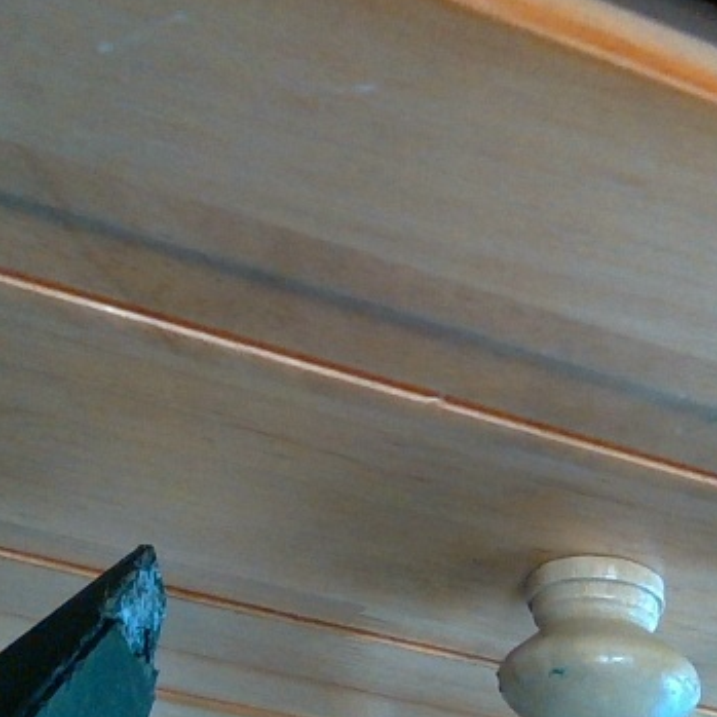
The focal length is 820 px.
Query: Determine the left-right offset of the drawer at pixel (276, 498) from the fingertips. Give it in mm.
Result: 25 millimetres left
